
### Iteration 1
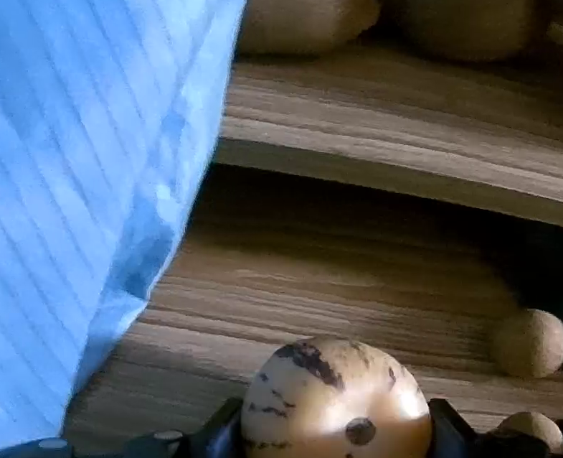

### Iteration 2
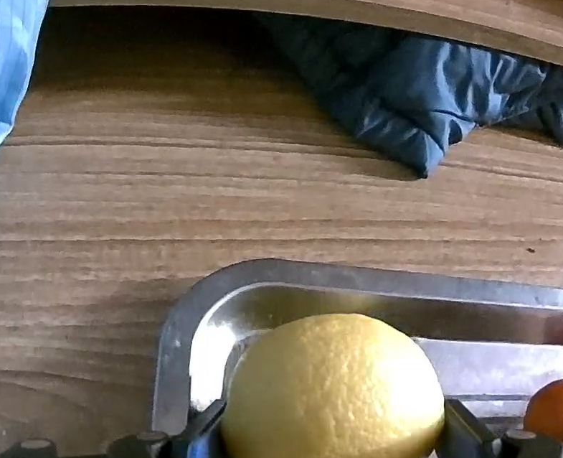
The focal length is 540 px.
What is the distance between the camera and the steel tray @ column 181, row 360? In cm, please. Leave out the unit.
16.2
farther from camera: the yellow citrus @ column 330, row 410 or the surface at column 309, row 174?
surface at column 309, row 174
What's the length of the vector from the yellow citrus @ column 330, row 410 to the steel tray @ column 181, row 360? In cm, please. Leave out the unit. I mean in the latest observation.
6.4
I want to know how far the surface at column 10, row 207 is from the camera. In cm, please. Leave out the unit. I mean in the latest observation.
20.3
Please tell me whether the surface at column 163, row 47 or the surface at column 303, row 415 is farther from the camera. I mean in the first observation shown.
surface at column 303, row 415
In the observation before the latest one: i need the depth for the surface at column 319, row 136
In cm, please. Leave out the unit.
15.3
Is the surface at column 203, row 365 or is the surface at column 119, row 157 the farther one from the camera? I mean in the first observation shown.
surface at column 203, row 365
